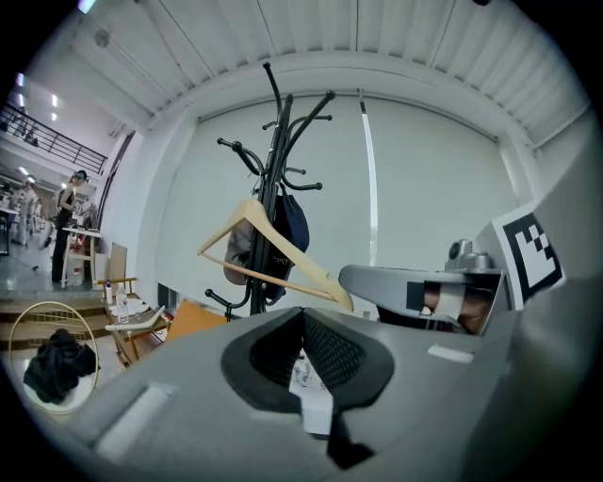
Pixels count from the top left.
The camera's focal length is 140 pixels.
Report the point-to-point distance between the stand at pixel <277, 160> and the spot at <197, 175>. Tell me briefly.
Roughly 116 cm in a straight line.
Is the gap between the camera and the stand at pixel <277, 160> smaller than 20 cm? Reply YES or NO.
NO
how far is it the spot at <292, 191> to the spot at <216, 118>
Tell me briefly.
Estimated: 141 cm.
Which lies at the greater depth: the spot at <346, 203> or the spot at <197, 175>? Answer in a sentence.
The spot at <197, 175> is the more distant one.
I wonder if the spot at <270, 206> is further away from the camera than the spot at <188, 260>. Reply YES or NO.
NO
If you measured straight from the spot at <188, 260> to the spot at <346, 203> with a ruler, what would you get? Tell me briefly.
approx 117 cm
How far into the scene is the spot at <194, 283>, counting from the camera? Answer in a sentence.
It's 87 cm away.
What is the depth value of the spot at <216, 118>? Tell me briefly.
114 cm from the camera.
